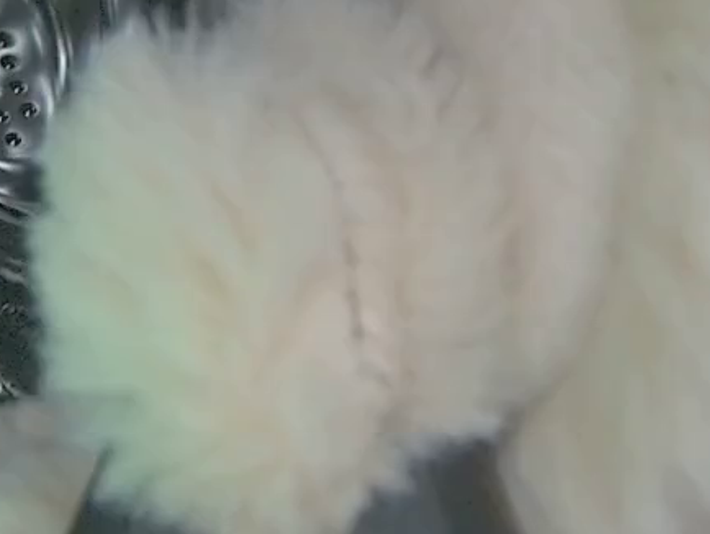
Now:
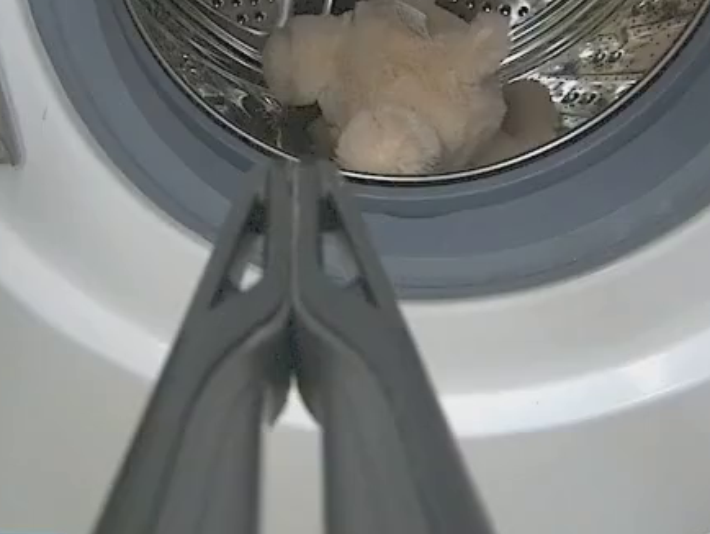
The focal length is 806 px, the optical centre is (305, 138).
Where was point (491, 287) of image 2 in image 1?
out of view
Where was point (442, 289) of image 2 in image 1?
out of view
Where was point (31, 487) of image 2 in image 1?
out of view
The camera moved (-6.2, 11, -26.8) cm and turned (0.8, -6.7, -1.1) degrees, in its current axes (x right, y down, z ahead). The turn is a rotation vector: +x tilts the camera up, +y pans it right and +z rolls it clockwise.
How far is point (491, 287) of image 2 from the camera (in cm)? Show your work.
Match in image 1: out of view, so can't triangulate
Depth: about 41.1 cm
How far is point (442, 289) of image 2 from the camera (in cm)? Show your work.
Match in image 1: out of view, so can't triangulate
Depth: about 41.2 cm
